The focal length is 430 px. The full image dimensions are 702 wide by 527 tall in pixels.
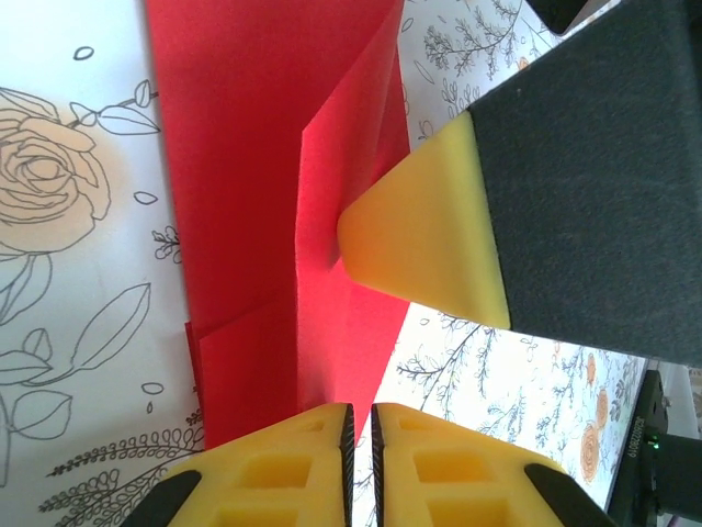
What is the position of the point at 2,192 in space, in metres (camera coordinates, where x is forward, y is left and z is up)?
(0.074, 0.062, 0.013)

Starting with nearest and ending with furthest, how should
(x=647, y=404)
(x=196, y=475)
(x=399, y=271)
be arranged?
(x=196, y=475), (x=399, y=271), (x=647, y=404)

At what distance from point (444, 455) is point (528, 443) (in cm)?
17.8

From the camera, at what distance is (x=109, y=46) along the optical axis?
8.8 cm

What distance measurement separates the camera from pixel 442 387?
0.547ft

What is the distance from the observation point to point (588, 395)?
29.3 cm

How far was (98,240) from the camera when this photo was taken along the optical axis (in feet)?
0.277

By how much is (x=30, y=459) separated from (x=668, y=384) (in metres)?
0.582

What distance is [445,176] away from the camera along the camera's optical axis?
0.232 feet

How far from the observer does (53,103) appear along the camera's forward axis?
3.16 inches

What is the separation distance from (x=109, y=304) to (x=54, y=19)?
0.056 meters

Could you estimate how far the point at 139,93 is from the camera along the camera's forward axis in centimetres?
9.2

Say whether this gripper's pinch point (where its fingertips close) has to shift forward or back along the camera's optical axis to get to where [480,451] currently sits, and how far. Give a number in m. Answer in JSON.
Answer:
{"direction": "back", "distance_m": 0.025}

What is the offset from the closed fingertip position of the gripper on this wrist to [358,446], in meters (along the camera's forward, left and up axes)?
(0.038, 0.001, -0.022)

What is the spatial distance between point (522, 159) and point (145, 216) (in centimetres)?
7.6

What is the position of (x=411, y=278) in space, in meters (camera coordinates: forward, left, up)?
(0.080, -0.011, -0.003)

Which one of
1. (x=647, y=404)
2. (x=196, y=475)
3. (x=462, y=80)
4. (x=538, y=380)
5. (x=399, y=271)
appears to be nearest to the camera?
(x=196, y=475)

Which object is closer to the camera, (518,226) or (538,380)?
(518,226)

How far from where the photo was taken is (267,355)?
10.1cm

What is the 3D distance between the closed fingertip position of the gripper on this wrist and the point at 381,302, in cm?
5.2

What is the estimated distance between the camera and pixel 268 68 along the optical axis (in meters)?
0.107

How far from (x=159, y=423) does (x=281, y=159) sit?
66 mm

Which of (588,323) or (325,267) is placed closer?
(588,323)

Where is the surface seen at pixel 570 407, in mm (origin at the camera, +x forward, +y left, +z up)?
(267, -136, -90)

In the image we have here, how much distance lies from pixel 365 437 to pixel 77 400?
0.083m

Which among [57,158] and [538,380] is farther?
[538,380]

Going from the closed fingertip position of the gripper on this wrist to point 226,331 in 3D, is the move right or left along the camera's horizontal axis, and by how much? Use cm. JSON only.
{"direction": "left", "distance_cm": 3.1}
